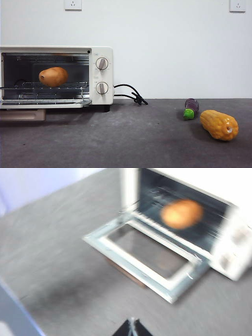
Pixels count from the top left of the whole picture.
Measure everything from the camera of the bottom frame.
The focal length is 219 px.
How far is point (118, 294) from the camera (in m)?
0.51
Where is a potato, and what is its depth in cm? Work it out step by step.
Location: (182, 213)
Edges: (162, 221), (201, 206)
Apparent size = sqrt((201 - 162)^2 + (221 - 206)^2) = 42 px
Real size ≈ 9.5 cm
Depth = focal length * real size / apparent size = 219 * 9.5 / 42 = 49.5 cm
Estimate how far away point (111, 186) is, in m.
0.76
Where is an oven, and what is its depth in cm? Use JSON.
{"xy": [237, 239], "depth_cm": 42.6}
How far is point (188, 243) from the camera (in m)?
0.54
